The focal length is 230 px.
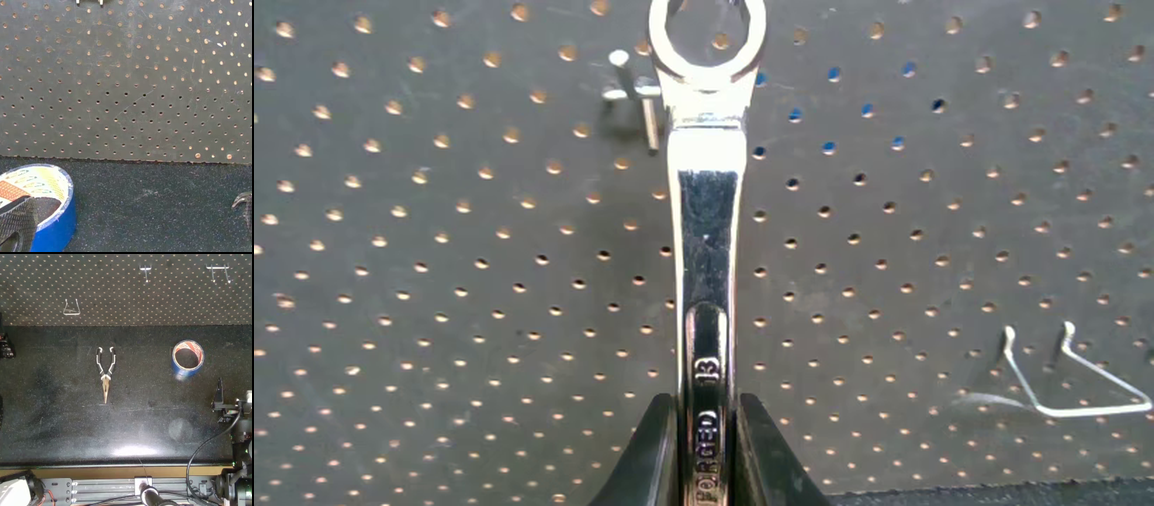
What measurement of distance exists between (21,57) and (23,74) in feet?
0.070

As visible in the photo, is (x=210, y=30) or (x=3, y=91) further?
(x=3, y=91)

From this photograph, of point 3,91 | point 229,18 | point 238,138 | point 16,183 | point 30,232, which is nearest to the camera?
point 30,232

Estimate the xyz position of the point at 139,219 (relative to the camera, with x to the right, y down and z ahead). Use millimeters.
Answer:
(16, 109, 265)

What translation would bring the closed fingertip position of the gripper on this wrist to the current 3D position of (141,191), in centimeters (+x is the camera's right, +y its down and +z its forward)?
(1.4, 5.6, 20.4)

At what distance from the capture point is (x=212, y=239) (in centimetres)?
24.5

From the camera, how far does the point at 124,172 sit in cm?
33.3

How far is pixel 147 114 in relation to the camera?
0.328 m

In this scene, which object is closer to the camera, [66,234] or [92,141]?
[66,234]

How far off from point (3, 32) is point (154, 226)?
0.973 feet

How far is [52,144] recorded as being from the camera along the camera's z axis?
34.5cm

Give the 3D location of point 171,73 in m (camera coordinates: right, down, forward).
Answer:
(0.063, -0.072, 0.308)

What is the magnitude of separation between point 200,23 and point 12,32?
9.28 inches

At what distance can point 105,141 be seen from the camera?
1.124 ft

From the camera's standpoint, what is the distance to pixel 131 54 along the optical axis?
30.0 cm

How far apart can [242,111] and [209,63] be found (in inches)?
3.50

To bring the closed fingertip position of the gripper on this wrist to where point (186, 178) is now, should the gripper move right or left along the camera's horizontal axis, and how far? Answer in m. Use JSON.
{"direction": "right", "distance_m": 0.081}

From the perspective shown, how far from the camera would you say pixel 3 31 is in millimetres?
294

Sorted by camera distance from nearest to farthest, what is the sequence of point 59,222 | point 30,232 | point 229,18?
point 30,232 < point 59,222 < point 229,18

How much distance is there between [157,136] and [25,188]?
185 mm

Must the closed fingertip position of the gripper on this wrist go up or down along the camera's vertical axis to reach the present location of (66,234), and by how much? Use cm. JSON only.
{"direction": "down", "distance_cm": 7.7}

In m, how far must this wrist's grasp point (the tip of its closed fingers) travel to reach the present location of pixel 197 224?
0.199

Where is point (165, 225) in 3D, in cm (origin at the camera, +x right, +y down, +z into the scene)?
(4.6, 11.5, 25.9)

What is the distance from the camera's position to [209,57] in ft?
0.987

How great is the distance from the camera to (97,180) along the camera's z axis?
1.041ft

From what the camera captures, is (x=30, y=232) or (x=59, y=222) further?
(x=59, y=222)

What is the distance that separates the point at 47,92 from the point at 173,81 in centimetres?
17.1
